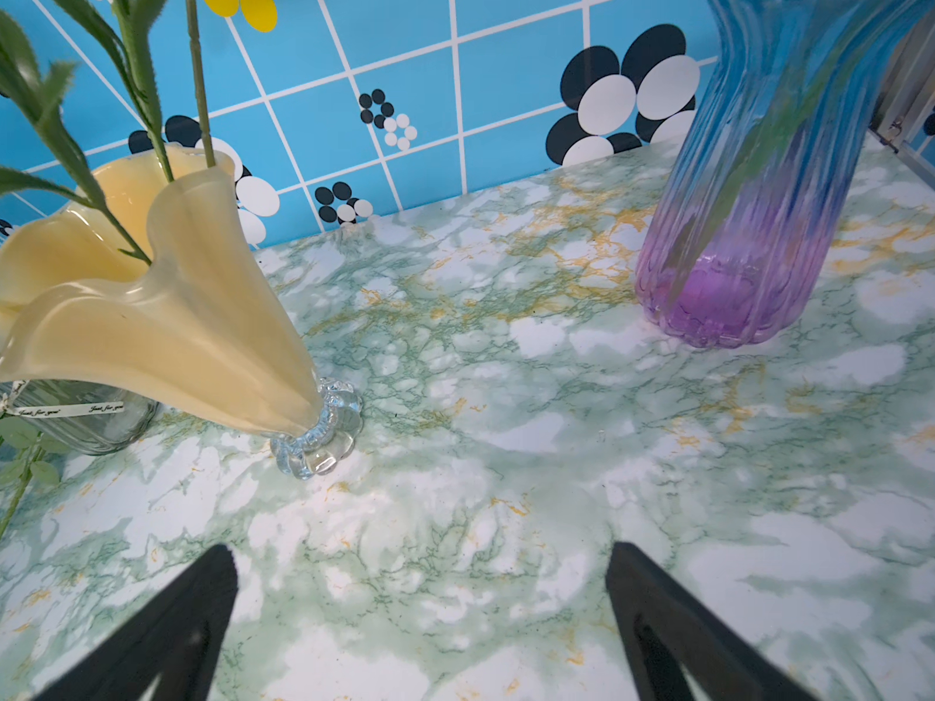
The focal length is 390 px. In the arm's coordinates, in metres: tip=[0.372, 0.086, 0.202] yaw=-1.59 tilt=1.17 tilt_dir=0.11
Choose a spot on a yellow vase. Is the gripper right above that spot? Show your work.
Yellow vase: pixel (180, 332)
Going straight down, the gripper lands at: (507, 639)
Error right in the picture ≈ -0.121 m
Error up in the picture ≈ 0.103 m
Picture right, in the arm's axes = (cos(yaw), sin(yaw)) = (cos(-1.59), sin(-1.59)) = (-0.019, -1.000)
Picture up, in the arm's axes = (-sin(yaw), cos(yaw)) = (1.000, -0.019)
Move = error right × picture right + error up × picture up = -0.121 × (-0.019, -1.000) + 0.103 × (1.000, -0.019) = (0.105, 0.119) m
Target = tip + move = (0.372, 0.086) + (0.105, 0.119) = (0.477, 0.205) m
Length of the move = √(0.105² + 0.119²) = 0.159 m
Lined up (within 0.02 m)? 0.159 ≥ 0.02, so no
